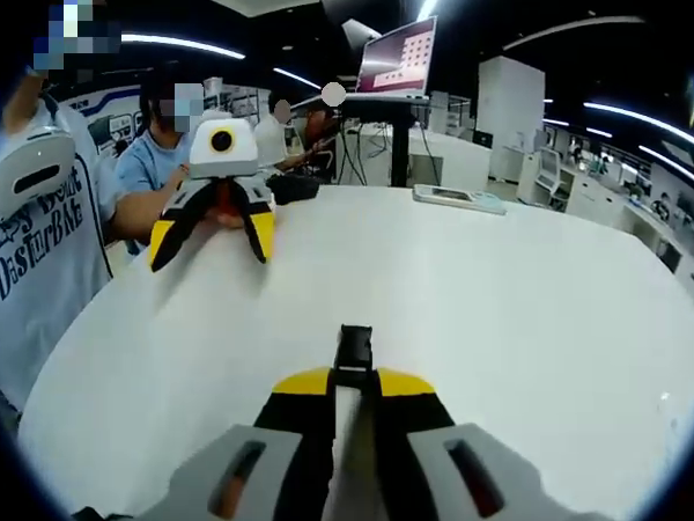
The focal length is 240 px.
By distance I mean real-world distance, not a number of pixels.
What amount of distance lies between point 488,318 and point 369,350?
9.6 cm

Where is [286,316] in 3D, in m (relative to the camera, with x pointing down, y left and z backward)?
(0.040, 0.044, -0.168)

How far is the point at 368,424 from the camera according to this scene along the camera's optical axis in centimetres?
10.1

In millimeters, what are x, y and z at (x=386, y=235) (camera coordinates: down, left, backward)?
(-28, -44, -269)

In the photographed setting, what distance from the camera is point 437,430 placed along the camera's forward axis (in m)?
0.058

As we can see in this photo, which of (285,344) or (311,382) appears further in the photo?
(285,344)

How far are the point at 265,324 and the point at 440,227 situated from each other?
0.231 m

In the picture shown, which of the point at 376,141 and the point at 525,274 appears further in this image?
the point at 376,141

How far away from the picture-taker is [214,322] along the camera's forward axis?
161 millimetres

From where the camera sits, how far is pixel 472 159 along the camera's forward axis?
5.017 ft

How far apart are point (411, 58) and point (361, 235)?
0.511m

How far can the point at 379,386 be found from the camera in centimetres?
9.4

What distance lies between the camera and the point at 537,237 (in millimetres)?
272

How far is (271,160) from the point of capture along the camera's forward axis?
4.645 ft

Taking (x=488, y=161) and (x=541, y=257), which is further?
(x=488, y=161)

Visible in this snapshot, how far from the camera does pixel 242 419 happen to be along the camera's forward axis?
3.96 inches

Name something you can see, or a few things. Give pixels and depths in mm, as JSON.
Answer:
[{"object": "white counter", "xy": [507, 302], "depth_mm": 170}, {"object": "monitor", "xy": [399, 60], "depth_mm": 464}]

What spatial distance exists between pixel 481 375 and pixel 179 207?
0.267 meters
